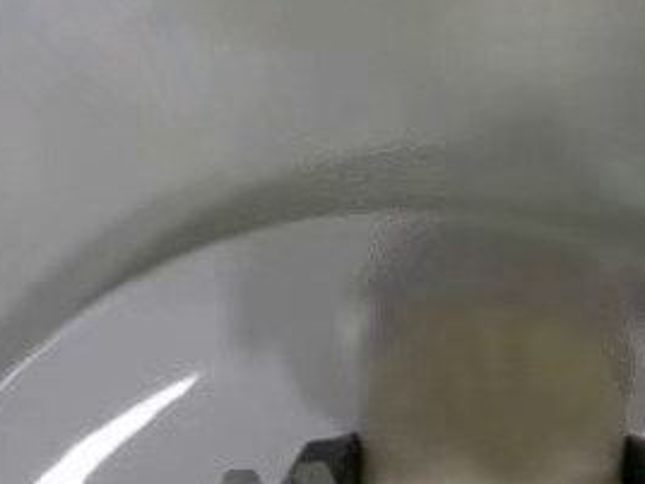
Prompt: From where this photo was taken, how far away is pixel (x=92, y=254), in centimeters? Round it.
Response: 26 cm.

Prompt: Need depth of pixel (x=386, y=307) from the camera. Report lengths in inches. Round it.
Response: 9 in.

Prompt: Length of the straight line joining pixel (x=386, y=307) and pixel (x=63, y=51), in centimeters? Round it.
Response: 13 cm.

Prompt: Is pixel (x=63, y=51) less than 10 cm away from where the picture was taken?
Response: No.

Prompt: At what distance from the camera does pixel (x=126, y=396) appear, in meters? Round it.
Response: 0.23 m.

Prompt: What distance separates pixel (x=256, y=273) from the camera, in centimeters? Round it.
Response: 23 cm.

